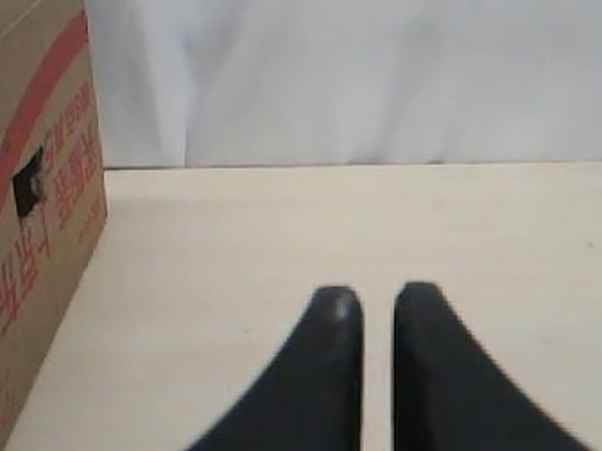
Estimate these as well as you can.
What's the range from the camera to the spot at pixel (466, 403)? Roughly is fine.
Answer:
Roughly 3 in
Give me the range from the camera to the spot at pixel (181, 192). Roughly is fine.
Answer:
Roughly 26 in
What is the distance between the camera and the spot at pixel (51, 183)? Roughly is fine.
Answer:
Roughly 19 in
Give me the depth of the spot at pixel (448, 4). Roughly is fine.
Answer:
Roughly 25 in
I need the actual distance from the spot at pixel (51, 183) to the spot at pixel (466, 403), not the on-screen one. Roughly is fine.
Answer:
Roughly 17 in
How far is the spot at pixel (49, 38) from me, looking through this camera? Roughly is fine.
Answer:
Roughly 19 in
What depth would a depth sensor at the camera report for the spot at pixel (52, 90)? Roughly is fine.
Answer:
Roughly 19 in
